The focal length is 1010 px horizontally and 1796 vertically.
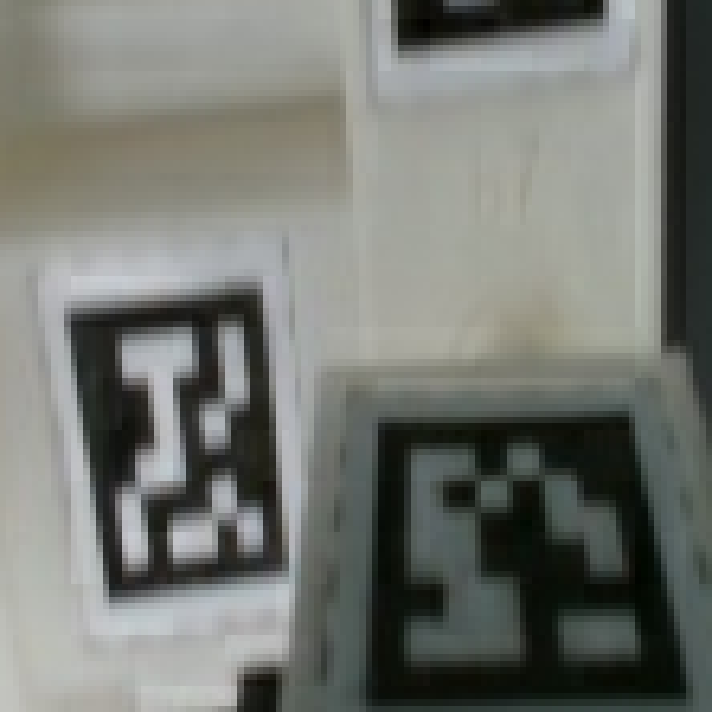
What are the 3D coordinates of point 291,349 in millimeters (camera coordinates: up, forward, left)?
(0, 116, 7)

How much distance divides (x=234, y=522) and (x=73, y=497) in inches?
0.74

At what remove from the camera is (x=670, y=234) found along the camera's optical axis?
20.5cm

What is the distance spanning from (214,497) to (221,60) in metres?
0.029

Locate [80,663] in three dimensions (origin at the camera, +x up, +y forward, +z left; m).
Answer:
(-0.021, 0.129, 0.033)

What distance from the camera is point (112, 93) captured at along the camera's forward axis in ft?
0.396

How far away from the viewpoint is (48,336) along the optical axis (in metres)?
0.118

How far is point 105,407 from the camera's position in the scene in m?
0.119

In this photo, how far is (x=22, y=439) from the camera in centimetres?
12.1

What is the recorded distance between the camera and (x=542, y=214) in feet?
0.363

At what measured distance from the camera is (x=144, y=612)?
4.95 inches

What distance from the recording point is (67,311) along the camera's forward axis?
11.7 centimetres

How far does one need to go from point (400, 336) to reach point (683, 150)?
4.20 inches

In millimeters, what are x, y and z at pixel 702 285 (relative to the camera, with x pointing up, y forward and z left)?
(8, 207, -72)

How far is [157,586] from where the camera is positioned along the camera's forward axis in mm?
125

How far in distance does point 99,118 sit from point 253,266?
22mm

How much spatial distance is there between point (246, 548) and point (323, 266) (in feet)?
0.073
